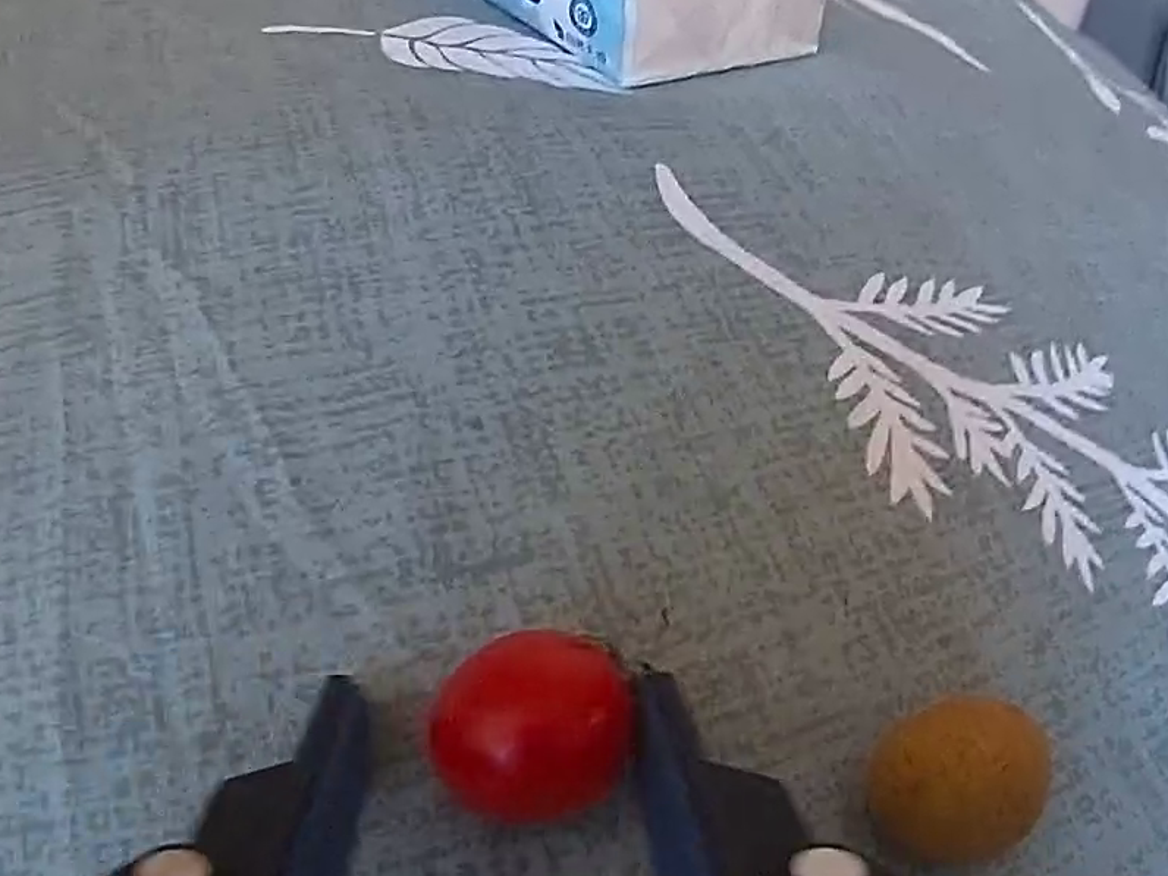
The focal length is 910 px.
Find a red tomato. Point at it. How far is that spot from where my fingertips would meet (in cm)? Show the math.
Where the fingertips would meet: pixel (497, 705), depth ≈ 13.1 cm
Red tomato: pixel (533, 728), depth ≈ 11.1 cm
Forward = object depth - fingertip depth = 11.1 - 13.1 = -2.0 cm
Right of the fingertips ≈ 0.5 cm
Down from the fingertips ≈ -0.2 cm
Straight-line distance = sqrt(forward^2 + right^2 + down^2) = sqrt((-2.0)^2 + 0.5^2 + (-0.2)^2) = 2.1 cm
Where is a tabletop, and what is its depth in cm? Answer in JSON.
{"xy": [159, 325], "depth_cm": 17.2}
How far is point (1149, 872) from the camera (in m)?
0.12
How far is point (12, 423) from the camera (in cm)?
15.4
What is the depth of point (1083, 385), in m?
0.19
